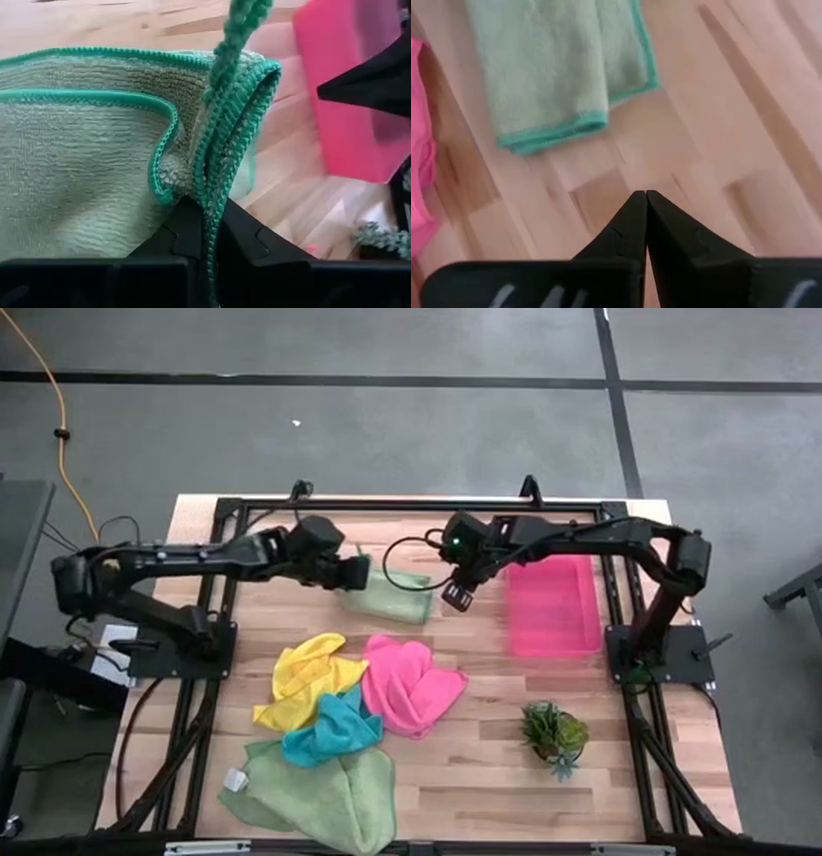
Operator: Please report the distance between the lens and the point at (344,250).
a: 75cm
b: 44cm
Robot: b: 44cm
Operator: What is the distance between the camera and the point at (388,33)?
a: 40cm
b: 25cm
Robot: a: 40cm
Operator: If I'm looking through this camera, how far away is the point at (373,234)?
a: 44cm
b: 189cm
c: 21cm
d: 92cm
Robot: a: 44cm
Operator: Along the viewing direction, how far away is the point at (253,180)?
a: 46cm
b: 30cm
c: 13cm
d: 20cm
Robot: b: 30cm
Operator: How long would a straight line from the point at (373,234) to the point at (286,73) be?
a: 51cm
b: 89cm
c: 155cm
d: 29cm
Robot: d: 29cm
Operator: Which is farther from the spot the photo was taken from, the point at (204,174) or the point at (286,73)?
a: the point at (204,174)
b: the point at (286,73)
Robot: b: the point at (286,73)
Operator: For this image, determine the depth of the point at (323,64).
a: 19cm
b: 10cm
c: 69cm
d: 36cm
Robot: d: 36cm
